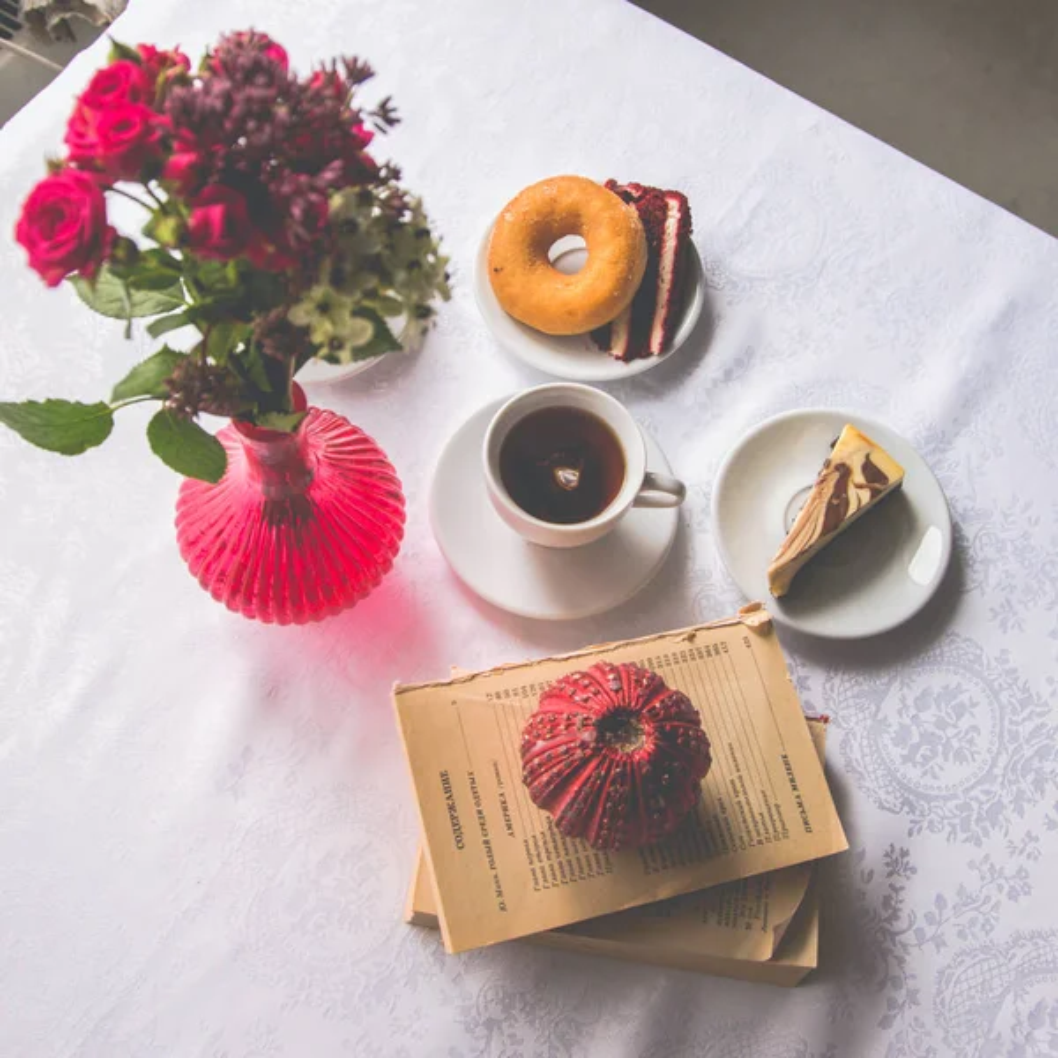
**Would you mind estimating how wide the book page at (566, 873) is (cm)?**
12.9 centimeters

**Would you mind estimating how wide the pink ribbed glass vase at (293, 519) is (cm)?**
11.5 centimeters

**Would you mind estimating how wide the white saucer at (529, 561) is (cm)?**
12.6 centimeters

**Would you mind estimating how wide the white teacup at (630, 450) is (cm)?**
8.4 centimeters

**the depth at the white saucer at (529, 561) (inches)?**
34.4 inches

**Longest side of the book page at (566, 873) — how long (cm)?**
19.9 centimeters

